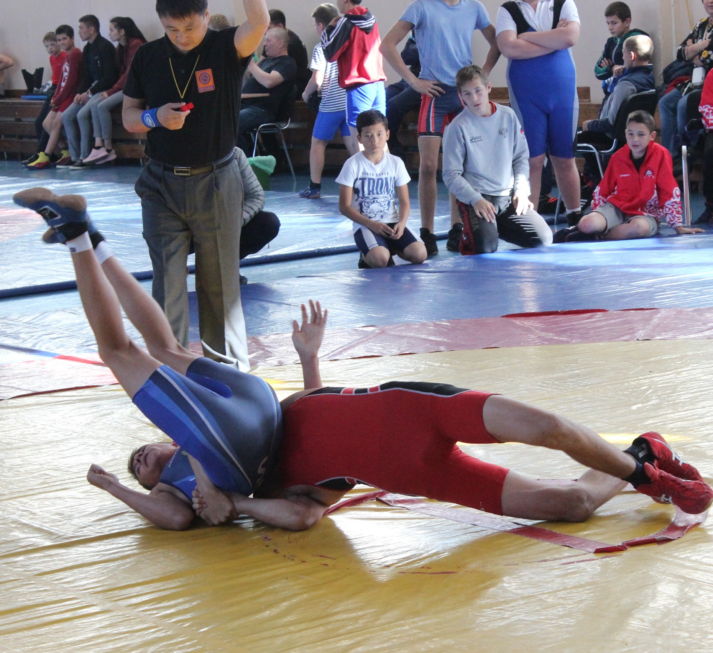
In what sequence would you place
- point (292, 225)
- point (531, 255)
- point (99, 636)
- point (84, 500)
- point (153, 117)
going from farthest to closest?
point (292, 225) > point (531, 255) > point (153, 117) > point (84, 500) > point (99, 636)

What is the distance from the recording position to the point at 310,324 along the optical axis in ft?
16.0

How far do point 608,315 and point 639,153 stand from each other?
377 cm

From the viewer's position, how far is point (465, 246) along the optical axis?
10.7 m

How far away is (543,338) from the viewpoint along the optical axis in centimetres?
689

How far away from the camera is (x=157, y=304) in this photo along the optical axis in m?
4.96

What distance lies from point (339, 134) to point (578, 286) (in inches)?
450

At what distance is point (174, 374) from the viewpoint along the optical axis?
428 centimetres

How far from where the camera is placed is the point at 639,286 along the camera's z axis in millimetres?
8234

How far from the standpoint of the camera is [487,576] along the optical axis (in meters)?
3.58

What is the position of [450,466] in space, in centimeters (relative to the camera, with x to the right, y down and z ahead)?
(20, 30, 398)

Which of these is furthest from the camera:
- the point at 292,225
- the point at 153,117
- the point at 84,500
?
the point at 292,225

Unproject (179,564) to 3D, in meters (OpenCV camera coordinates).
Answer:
(-0.37, 0.51, 3.94)

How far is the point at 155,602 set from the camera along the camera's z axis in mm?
3576

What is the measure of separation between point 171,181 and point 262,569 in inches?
114

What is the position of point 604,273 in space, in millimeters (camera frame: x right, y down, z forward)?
(1189, -256, 8898)

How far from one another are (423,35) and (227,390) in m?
7.36

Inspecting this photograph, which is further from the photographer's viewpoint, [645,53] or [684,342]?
[645,53]

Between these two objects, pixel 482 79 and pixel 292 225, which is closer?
pixel 482 79

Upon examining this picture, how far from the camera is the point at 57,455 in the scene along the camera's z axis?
17.2ft

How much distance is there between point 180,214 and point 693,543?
3.26m

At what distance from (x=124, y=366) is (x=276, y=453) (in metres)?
0.42
